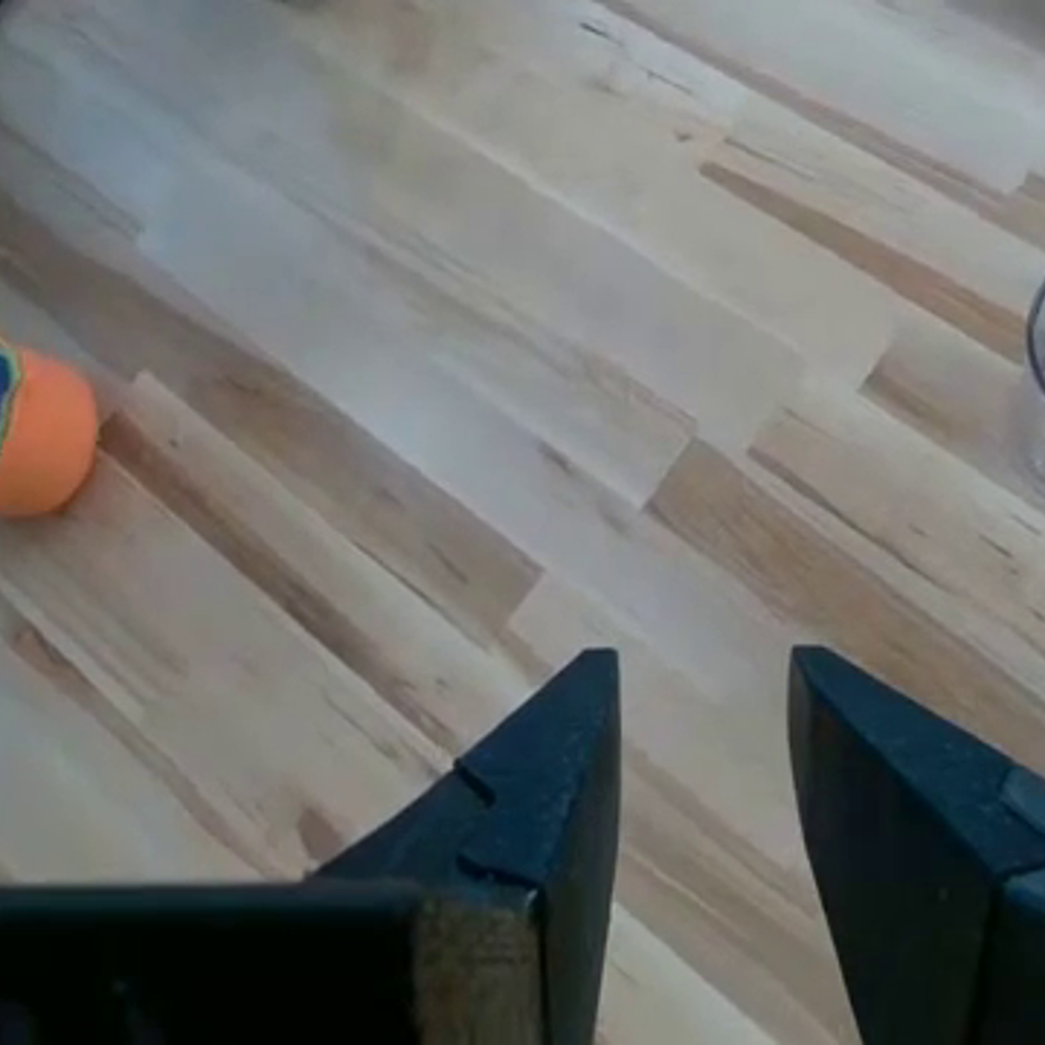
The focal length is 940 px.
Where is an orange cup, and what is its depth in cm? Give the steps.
Location: (36, 474)
Edge pixels: (10, 514), (71, 366)
Size in the image = √((71 − 10)² + (514 − 366)²) = 160 px
Real size ≈ 7.5 cm
Distance = focal length × real size ÷ size in the image = 940 × 7.5 ÷ 160 = 44.1 cm
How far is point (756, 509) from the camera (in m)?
0.38
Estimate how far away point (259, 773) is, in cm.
41.8
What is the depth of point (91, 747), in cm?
43.9
